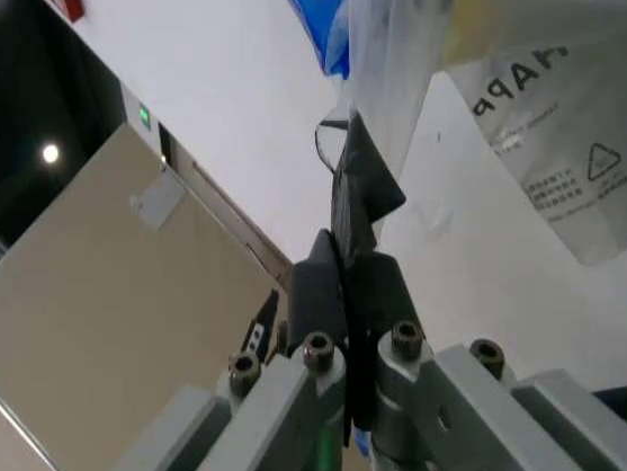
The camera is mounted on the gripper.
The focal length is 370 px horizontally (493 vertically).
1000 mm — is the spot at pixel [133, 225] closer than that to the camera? no
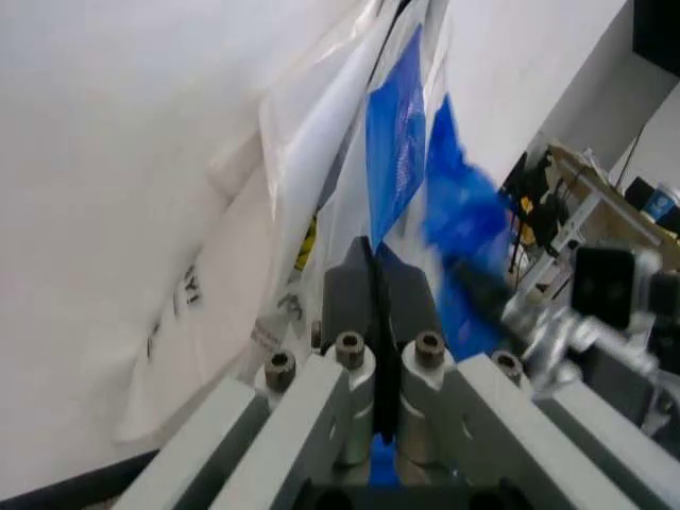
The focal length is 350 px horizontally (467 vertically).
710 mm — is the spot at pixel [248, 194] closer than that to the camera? yes
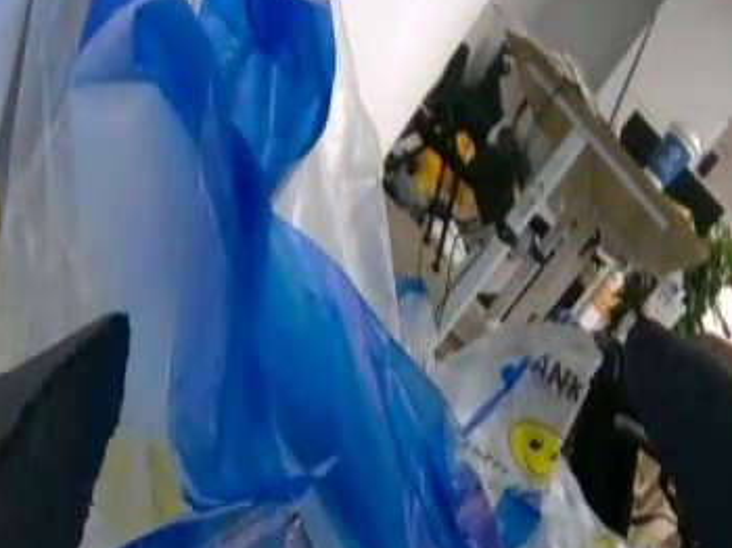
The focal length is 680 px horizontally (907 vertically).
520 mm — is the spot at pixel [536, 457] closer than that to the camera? no
